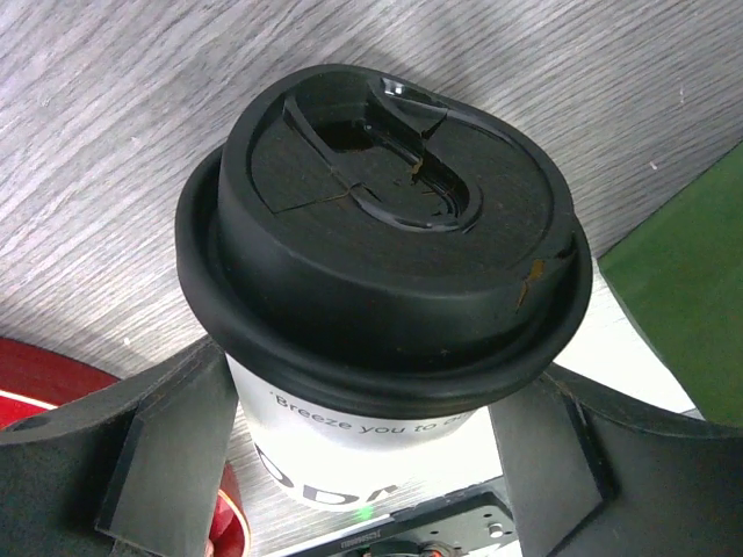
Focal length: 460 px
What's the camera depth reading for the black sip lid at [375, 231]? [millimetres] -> About 79mm
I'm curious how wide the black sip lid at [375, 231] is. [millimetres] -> About 83mm
